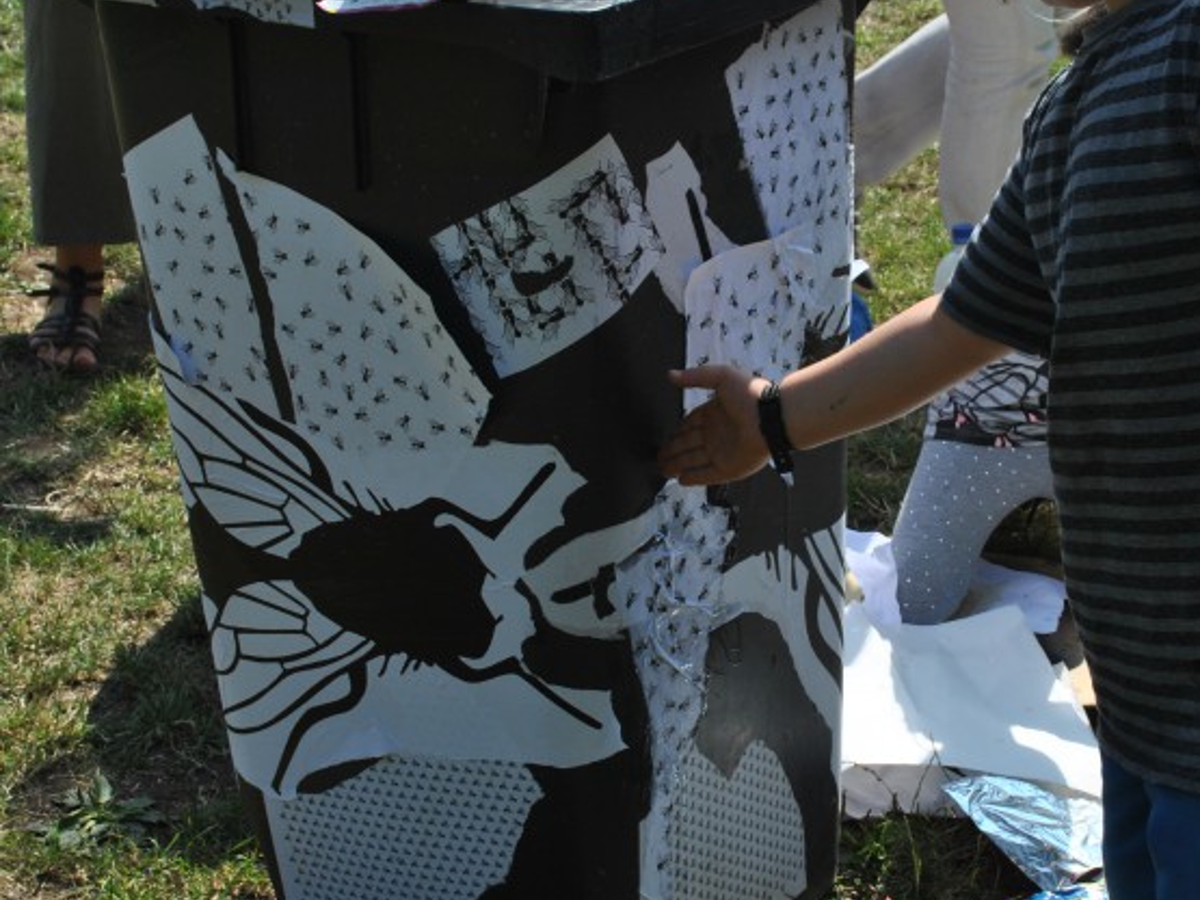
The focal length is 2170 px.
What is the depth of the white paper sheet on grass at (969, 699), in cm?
290.6
